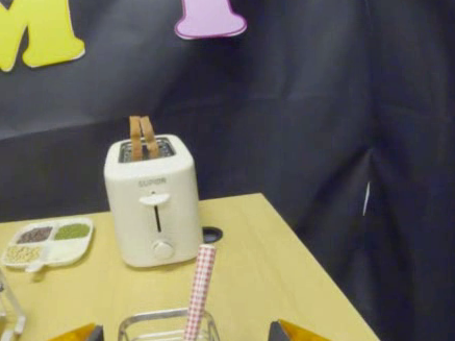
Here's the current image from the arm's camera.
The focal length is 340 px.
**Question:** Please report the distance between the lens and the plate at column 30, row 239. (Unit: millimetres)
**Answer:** 558 mm

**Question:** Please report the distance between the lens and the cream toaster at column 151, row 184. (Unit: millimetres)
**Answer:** 422 mm

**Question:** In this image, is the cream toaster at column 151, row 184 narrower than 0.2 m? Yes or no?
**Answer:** yes

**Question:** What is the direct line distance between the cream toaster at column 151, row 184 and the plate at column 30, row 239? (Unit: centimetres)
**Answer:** 29.6 cm

